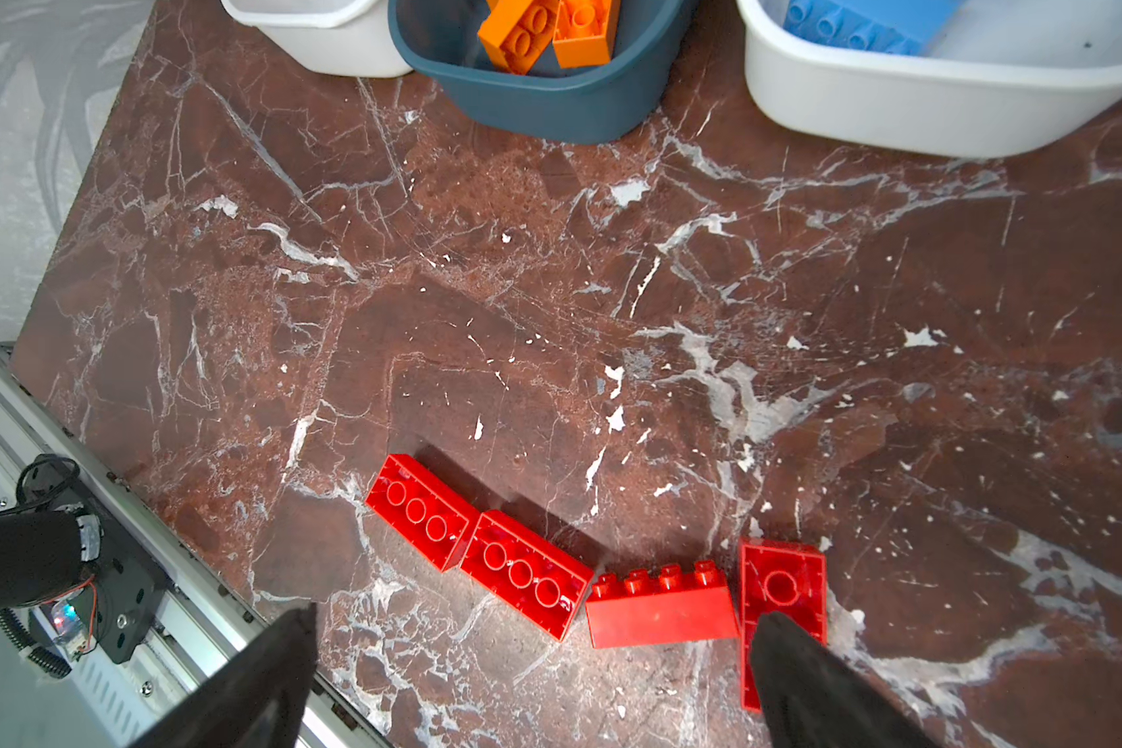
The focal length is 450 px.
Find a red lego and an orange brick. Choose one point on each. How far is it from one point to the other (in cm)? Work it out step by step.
Red lego: at (668, 608), depth ≈ 19.5 cm
Orange brick: at (585, 35), depth ≈ 25.9 cm
Difference across the image ≈ 28.2 cm
Depth difference = 25.9 - 19.5 = 6.4 cm
Distance = √(difference across the image² + depth difference²) = √(28.2² + 6.4²) = 28.9 cm
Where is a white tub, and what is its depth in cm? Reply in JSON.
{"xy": [914, 99], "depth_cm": 17.6}
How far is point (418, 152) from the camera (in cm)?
31.5
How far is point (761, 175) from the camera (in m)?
0.236
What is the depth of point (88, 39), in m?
0.485
